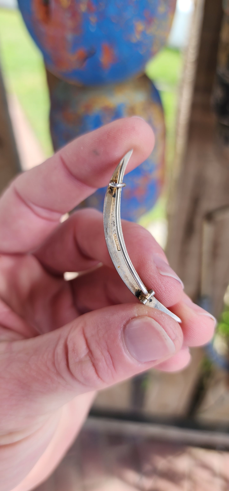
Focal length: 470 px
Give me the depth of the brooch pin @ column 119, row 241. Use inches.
5.2
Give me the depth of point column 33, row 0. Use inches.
5.4
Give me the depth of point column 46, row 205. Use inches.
6.1
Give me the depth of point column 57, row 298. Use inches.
6.6
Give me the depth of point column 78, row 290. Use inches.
6.7
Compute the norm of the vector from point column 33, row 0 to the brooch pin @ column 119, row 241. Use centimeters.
7.4
